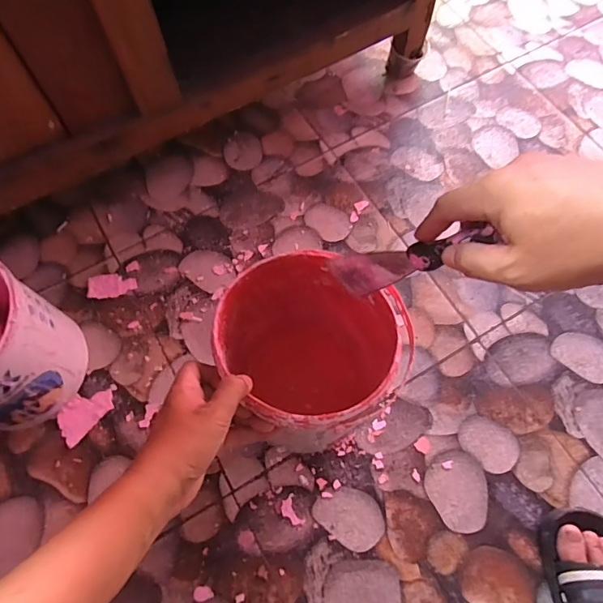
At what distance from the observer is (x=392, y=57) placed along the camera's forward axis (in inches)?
33.61

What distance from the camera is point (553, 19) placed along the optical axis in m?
0.94

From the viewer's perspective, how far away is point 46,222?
0.74 metres

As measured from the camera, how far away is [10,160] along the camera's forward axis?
59.2 centimetres

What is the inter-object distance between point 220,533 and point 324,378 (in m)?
0.23

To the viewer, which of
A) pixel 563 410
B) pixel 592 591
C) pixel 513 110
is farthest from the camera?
pixel 513 110

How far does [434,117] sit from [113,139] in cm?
55.0

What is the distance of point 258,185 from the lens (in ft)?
2.53

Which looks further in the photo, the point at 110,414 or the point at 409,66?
the point at 409,66

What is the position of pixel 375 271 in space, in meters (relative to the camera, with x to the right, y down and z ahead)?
(0.065, -0.026, 0.400)

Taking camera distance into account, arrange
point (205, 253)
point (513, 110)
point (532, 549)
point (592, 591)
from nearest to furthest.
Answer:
point (592, 591) < point (532, 549) < point (205, 253) < point (513, 110)

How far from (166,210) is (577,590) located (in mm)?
747

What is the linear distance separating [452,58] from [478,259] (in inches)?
30.58

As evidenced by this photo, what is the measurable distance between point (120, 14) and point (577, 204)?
52.2 cm

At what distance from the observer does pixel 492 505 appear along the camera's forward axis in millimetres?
578

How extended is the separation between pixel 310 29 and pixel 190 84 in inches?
8.12

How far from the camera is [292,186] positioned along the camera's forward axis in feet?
2.52

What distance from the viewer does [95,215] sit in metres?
0.74

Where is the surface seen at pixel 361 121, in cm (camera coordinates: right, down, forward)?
(11.0, -32.6, 83.0)

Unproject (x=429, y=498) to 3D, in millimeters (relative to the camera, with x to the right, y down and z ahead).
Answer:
(163, 250, 580)

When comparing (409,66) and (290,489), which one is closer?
(290,489)

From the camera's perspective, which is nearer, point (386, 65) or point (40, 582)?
point (40, 582)

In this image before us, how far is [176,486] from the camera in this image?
34.0cm
